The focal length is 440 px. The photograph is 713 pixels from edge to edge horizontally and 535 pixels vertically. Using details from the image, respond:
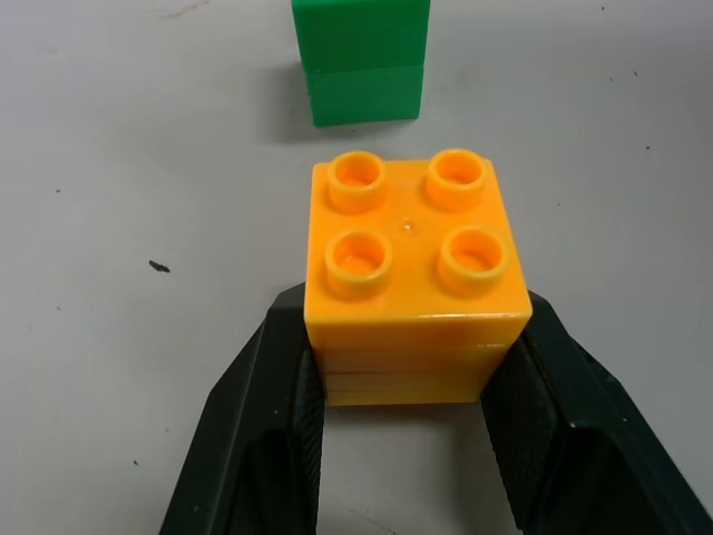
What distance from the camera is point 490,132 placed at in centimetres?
12.8

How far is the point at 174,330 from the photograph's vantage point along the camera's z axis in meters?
0.103

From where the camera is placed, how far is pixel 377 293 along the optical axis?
66 mm

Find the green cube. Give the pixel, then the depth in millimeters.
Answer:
(360,55), 109 millimeters

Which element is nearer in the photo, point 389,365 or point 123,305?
point 389,365

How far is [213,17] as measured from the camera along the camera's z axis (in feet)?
0.532

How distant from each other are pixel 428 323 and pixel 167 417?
0.063 m

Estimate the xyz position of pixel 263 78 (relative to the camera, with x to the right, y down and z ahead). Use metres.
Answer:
(-0.031, -0.063, 0.145)

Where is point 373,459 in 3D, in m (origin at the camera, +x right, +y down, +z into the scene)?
(0.003, 0.037, 0.084)

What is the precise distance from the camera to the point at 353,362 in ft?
0.244

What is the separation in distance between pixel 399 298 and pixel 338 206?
0.065 ft

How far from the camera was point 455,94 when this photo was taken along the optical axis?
13.6 centimetres

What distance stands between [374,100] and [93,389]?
10.1 centimetres

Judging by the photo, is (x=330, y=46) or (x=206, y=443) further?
(x=330, y=46)

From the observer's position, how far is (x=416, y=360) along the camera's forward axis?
0.074m

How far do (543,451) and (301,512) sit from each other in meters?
0.038

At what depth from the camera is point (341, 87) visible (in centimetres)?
11.7

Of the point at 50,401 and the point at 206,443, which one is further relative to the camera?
the point at 50,401
